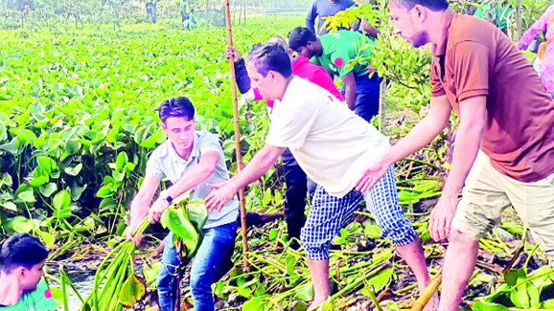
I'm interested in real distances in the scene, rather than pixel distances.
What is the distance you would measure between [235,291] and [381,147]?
150 cm

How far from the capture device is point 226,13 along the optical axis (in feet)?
10.8

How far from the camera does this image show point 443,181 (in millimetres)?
4234

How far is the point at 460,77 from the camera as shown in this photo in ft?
6.61

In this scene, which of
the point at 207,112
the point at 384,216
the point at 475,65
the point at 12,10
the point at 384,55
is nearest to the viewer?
the point at 475,65

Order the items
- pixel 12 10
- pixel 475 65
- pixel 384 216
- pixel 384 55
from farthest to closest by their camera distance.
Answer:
pixel 12 10, pixel 384 55, pixel 384 216, pixel 475 65

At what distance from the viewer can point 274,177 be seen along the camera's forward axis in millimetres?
5210

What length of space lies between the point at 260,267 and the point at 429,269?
3.96 ft

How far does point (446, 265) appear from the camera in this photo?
2.37 m

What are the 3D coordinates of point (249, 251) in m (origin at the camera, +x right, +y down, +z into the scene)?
(-0.19, 0.67, 4.22)

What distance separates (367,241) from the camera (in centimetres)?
380

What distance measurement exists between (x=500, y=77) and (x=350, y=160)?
93 cm

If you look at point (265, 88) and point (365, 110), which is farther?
point (365, 110)

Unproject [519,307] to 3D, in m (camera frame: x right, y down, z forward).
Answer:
(1.01, 0.64, 2.48)

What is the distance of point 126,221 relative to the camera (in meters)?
4.89

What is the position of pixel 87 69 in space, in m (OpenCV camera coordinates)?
(-3.63, -1.66, 11.70)

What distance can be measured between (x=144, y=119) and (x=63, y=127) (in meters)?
0.81

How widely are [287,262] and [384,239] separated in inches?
25.2

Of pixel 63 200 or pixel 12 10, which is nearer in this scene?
pixel 63 200

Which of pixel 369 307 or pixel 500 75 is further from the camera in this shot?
pixel 369 307

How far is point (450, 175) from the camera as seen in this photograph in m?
2.10

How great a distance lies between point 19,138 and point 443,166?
3.67m

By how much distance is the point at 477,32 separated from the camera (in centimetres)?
203
